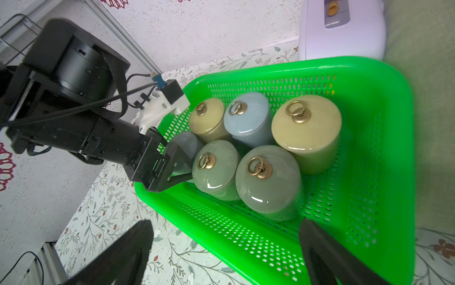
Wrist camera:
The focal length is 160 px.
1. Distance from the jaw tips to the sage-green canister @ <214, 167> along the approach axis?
Around 12.5 cm to go.
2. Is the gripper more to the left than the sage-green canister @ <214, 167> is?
nope
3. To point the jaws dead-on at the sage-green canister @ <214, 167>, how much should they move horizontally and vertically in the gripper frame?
The gripper should go 1.8 cm to the left and 4.8 cm down.
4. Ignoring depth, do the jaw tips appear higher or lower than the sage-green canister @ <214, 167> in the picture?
In the picture, the jaw tips appear lower than the sage-green canister @ <214, 167>.
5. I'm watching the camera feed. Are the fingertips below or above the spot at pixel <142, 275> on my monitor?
The fingertips appear above the spot at pixel <142, 275> in the photo.
